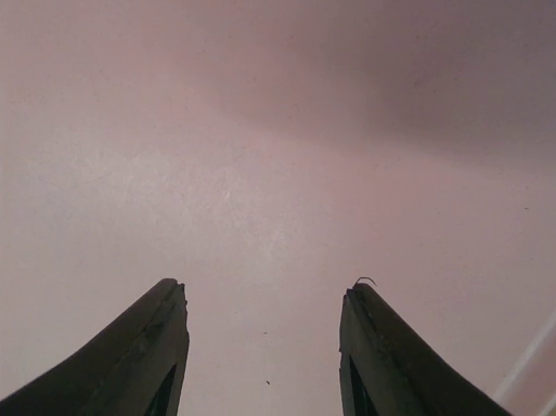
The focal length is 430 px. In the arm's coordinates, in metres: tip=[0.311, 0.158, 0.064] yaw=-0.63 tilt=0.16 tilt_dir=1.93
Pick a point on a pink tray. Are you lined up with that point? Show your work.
Pink tray: pixel (268, 101)
Spot straight below the gripper: (289, 204)
Offset right in the image: about -0.007 m
Offset up in the image: about 0.036 m
Image right, in the arm's axes = (cos(yaw), sin(yaw)) = (cos(-0.63), sin(-0.63)) = (0.808, -0.589)
Image up, in the arm's axes = (-sin(yaw), cos(yaw)) = (0.589, 0.808)
Move = offset right * image right + offset up * image up = -0.007 * (0.808, -0.589) + 0.036 * (0.589, 0.808) = (0.016, 0.033) m
New position = tip + move = (0.311, 0.158) + (0.016, 0.033) = (0.327, 0.191) m
Distance to move = sqrt(0.016^2 + 0.033^2) = 0.037 m
Lined up (within 0.02 m)? 0.037 >= 0.02, so no
